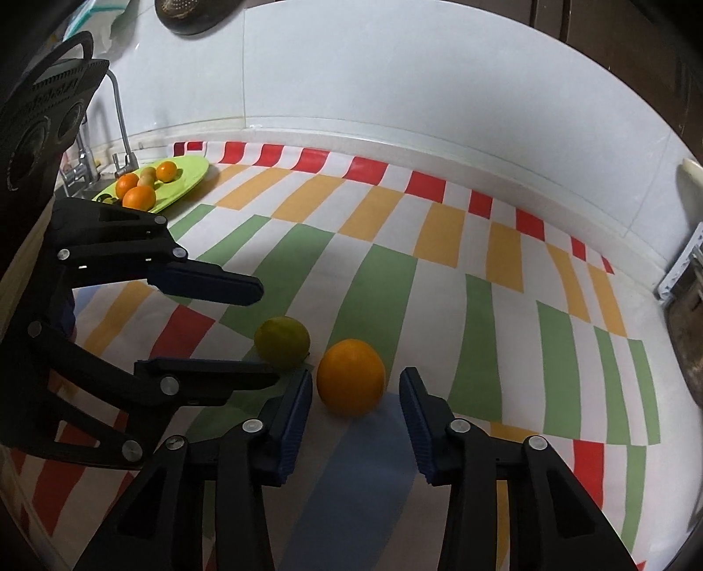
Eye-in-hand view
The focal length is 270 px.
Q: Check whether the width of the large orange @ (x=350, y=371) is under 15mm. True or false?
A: False.
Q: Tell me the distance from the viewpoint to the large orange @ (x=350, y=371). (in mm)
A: Approx. 108mm.
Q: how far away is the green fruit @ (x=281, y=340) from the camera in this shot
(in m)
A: Approx. 0.126m.
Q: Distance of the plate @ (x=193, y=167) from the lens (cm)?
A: Approx. 28.5cm.
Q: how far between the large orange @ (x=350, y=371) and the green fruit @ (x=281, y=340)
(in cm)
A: Approx. 3.9cm.
